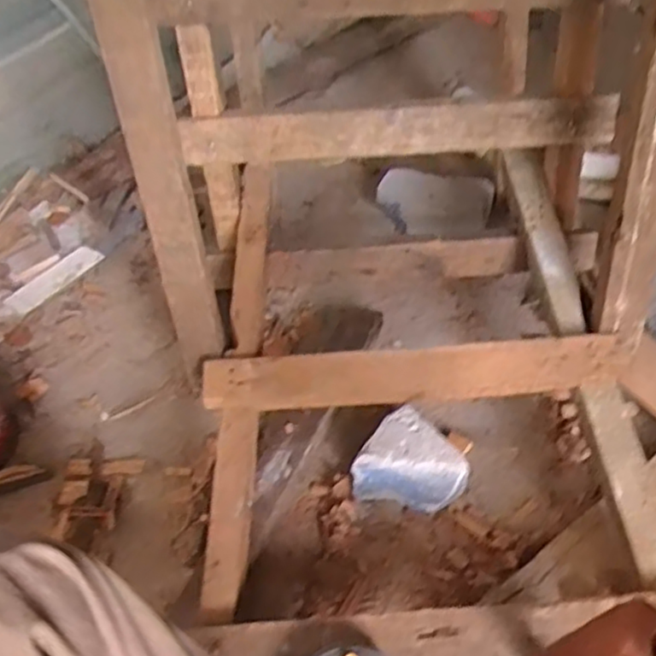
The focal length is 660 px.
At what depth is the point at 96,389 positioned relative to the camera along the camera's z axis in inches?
41.76

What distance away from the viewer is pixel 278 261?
972mm

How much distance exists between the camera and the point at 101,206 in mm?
1330

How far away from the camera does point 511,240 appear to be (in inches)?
37.41

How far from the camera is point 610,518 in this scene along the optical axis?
794 millimetres

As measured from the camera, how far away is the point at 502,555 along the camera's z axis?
0.807 metres

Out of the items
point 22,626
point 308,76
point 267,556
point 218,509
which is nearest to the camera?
point 22,626

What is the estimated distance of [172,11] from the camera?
82.5 centimetres

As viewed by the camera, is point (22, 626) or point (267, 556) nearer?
point (22, 626)

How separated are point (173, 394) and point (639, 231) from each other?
2.288ft

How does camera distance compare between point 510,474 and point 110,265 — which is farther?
point 110,265

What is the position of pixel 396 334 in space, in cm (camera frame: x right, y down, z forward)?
(11.6, 1.2, 110.5)

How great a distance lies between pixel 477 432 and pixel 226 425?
0.370 meters

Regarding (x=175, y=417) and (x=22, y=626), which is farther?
(x=175, y=417)

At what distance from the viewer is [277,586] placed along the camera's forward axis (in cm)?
80.8

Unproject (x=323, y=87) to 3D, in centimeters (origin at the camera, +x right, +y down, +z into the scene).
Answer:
(-0.8, -56.5, 161.7)

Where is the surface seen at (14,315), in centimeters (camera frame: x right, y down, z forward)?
(-53.5, -1.8, 117.8)

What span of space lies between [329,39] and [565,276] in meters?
1.113

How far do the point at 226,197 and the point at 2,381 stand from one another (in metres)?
0.449

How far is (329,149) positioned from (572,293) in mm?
370

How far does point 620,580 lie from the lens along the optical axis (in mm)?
749

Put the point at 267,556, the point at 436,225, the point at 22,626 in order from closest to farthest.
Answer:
the point at 22,626 → the point at 267,556 → the point at 436,225

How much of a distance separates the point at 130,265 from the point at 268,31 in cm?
83.4
